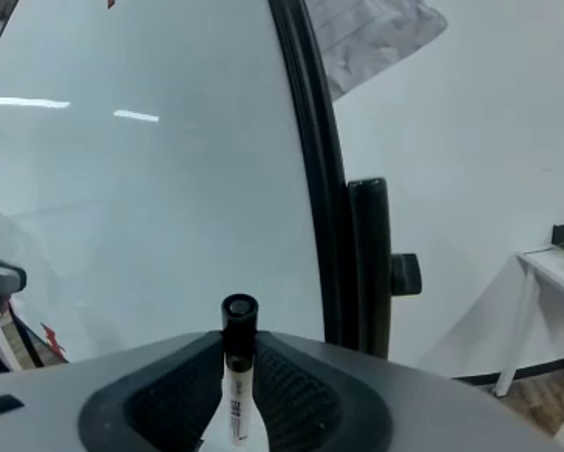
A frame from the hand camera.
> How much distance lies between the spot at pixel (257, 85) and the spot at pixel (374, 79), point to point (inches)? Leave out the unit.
3.3
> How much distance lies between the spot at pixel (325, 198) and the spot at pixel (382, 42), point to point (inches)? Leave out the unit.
4.7
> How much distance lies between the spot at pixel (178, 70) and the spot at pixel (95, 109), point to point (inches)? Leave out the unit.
4.5
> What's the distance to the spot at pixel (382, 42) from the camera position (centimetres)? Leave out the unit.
13.4
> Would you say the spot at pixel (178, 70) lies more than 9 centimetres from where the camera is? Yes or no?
Yes.
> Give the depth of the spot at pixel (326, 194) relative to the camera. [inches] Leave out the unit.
5.2
